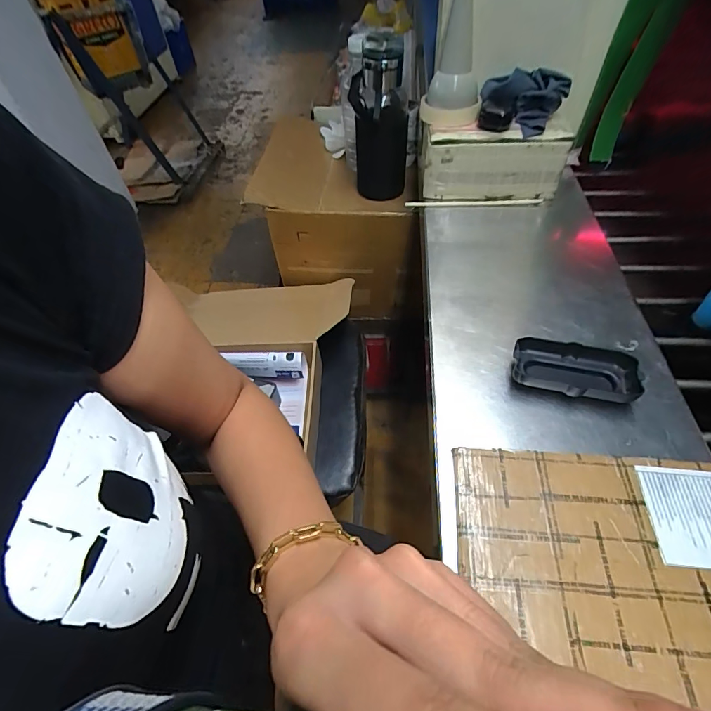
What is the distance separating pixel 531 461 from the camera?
0.349 meters

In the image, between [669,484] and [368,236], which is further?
[368,236]

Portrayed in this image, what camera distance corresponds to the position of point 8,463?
5.69 inches

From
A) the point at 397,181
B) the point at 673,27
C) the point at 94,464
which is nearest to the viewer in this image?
the point at 94,464

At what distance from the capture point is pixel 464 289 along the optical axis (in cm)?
48.4

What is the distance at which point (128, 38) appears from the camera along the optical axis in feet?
6.242

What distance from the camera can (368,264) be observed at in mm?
849

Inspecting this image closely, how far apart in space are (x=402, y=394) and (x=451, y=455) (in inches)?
37.27

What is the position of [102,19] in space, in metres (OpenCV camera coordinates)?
(-1.136, -1.512, 1.828)

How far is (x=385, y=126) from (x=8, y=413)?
722 millimetres

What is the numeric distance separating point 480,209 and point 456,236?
0.180 ft

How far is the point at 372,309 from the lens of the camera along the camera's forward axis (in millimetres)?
959

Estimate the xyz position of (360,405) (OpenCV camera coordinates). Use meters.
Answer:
(0.007, 0.081, 0.662)

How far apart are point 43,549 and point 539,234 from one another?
2.218 feet

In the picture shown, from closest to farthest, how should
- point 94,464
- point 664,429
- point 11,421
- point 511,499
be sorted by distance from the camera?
point 11,421
point 94,464
point 511,499
point 664,429

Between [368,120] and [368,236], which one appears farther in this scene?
[368,236]

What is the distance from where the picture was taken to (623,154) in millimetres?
707

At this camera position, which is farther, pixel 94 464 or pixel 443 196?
pixel 443 196

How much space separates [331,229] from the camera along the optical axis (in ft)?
2.590

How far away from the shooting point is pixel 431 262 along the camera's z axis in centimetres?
70.6

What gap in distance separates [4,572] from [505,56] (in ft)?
2.681

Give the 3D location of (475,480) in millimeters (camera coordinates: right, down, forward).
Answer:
(102, 106, 344)
